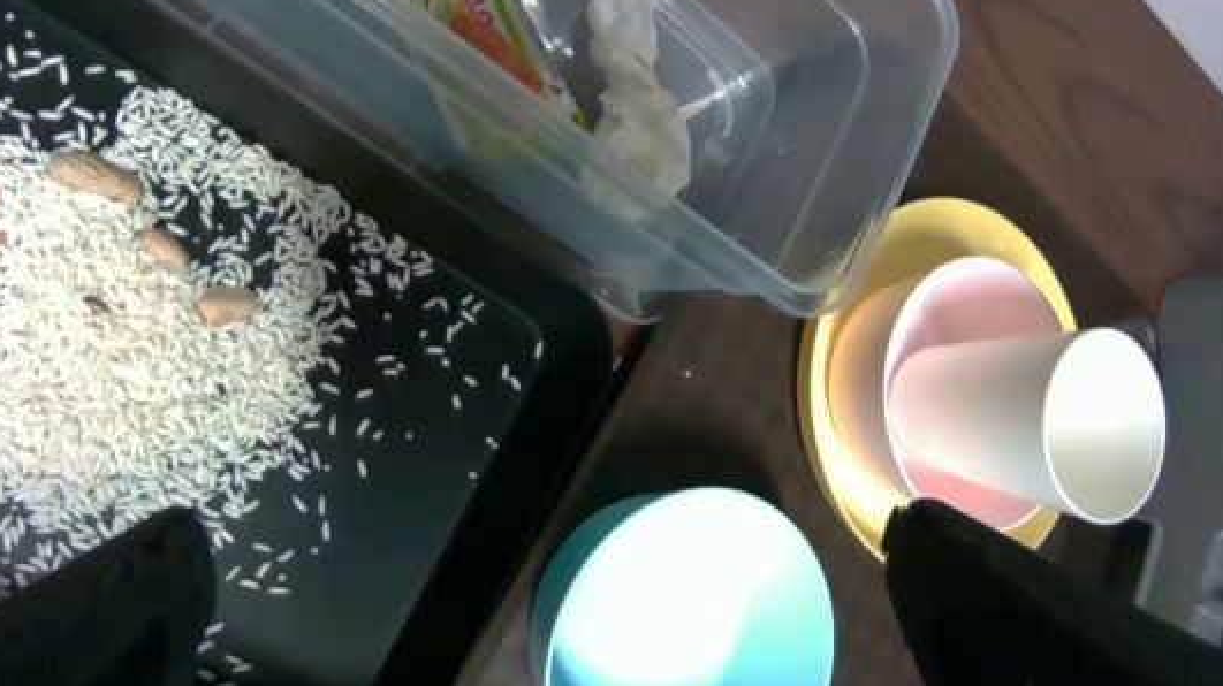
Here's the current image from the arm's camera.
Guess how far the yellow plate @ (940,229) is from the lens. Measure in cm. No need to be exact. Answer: I'd say 37 cm.
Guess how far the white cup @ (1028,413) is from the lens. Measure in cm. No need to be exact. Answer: I'd say 29 cm.
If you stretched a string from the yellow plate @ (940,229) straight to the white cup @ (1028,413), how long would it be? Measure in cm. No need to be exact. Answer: That's roughly 11 cm.
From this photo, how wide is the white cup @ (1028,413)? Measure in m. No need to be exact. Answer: My estimate is 0.07 m.
